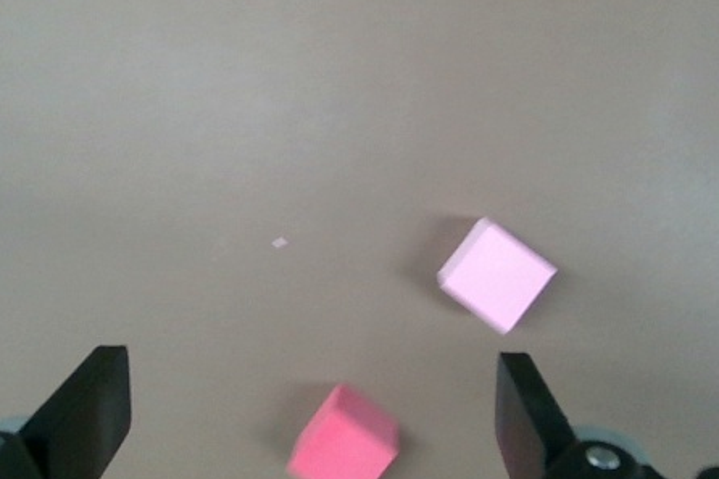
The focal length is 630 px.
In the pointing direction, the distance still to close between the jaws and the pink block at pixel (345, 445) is 12 in.
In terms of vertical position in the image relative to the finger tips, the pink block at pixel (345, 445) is further down.
